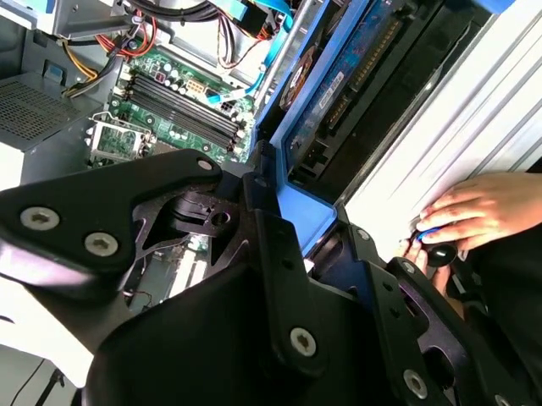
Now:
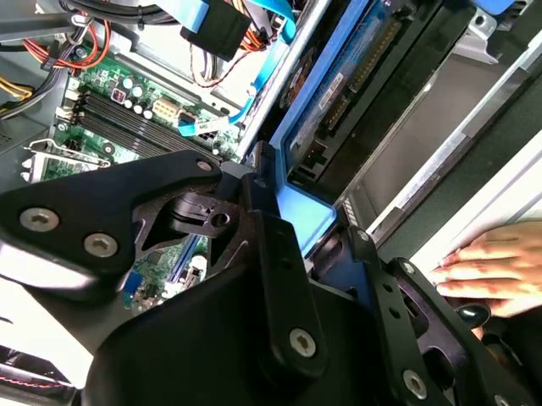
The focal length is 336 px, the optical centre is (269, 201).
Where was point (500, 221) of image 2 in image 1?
[462, 175]
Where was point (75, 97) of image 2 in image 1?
[128, 78]
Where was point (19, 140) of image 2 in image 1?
[84, 113]
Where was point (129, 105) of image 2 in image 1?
[168, 84]
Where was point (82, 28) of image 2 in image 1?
[136, 26]
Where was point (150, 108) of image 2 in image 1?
[184, 86]
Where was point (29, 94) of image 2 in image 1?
[95, 76]
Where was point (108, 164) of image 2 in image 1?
[149, 132]
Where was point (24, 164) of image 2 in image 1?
[87, 131]
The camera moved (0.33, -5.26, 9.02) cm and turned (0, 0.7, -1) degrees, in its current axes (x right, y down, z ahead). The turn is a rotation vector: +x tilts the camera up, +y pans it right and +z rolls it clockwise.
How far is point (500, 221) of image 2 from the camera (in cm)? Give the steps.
Match in image 1: (462, 175)
Lens distortion: small
Without the rotation = (462, 175) rotated by (0, -0.7, 1) degrees = (457, 178)
Parallax in x = 457 - 500 = -43 px
Pixels from centre = 457 - 269 = 188 px
Depth = (focal length * move right - pixels from centre * move ahead) / parallax = (336 * 0.33 - 188 * 9.02) / (-43) = (110.88 - 1695.76) / (-43) = -1584.88 / (-43) = 36.9 cm
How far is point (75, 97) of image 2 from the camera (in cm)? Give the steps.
Match in image 1: (128, 78)
Lens distortion: small
Without the rotation = (128, 78) rotated by (0, -0.7, 1) degrees = (125, 75)
Parallax in x = 125 - 75 = 50 px
Pixels from centre = 125 - 269 = -144 px
Depth = (focal length * move right - pixels from centre * move ahead) / parallax = (336 * 0.33 - (-144) * 9.02) / 50 = (110.88 - (-1298.88)) / 50 = 1409.76 / 50 = 28.2 cm
